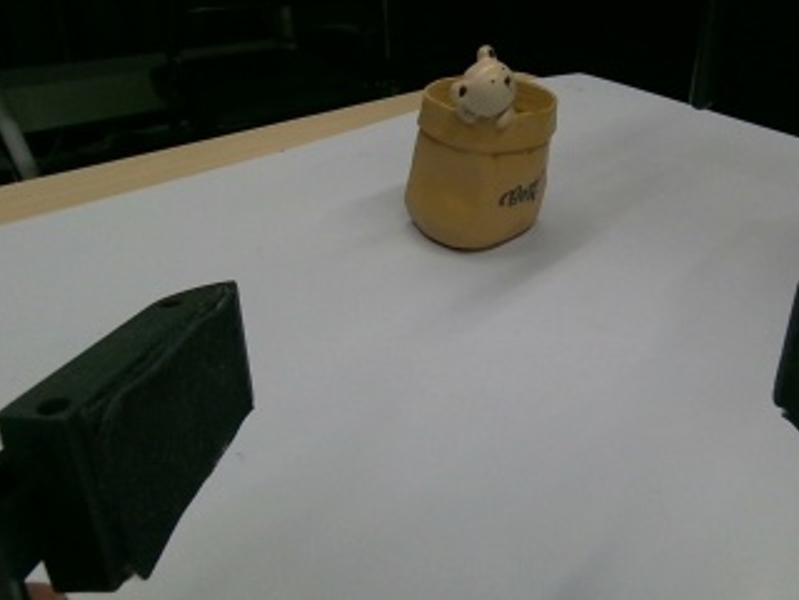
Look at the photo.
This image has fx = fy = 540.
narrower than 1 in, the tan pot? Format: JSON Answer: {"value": false}
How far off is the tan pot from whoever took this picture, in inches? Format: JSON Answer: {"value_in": 11.0}
